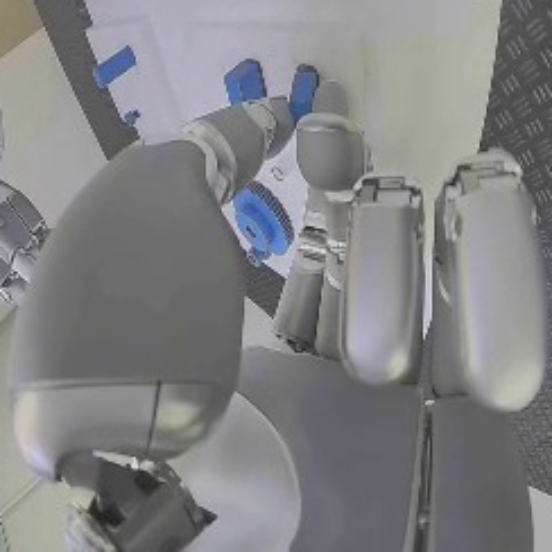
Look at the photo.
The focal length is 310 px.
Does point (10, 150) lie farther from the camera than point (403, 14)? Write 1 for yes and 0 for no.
1
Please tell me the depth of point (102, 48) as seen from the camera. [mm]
250 mm.
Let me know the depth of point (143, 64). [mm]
213 mm.
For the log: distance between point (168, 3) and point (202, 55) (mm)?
38 mm.
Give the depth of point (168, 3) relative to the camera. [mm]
154 mm.
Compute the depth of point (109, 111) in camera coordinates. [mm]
414 mm.
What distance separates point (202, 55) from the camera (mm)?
168 mm.
